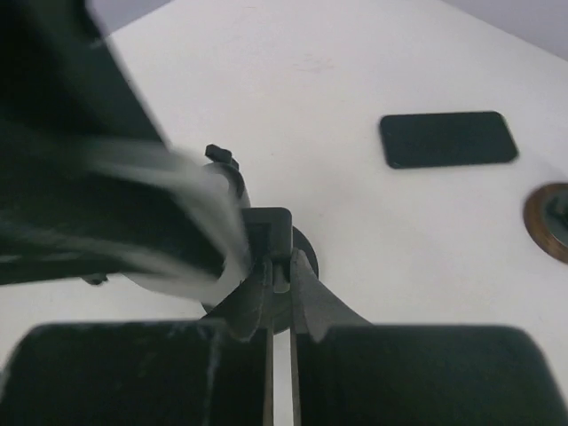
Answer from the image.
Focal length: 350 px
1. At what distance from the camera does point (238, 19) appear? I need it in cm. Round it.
~51cm
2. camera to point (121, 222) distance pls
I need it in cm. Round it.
~9cm
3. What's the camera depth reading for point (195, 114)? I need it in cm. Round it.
~43cm
